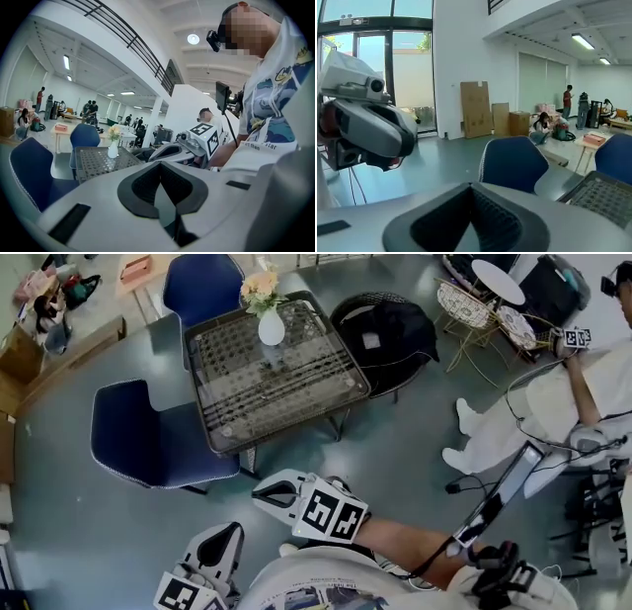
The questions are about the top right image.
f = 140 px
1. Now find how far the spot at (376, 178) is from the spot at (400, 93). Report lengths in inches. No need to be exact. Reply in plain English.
As the crow flies, the spot at (400, 93) to the spot at (376, 178) is 73 in.
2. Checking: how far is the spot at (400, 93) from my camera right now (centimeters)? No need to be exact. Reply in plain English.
The estimated depth of the spot at (400, 93) from the camera is 274 cm.
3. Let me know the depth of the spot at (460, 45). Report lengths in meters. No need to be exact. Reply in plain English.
Looking through the camera, the spot at (460, 45) is about 2.81 m away.
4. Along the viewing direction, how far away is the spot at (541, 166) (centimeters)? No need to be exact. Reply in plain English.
The spot at (541, 166) is at a depth of 79 cm.
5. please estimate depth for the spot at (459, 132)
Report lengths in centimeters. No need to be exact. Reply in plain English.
Looking through the camera, the spot at (459, 132) is about 326 cm away.
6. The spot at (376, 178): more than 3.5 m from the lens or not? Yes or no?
no
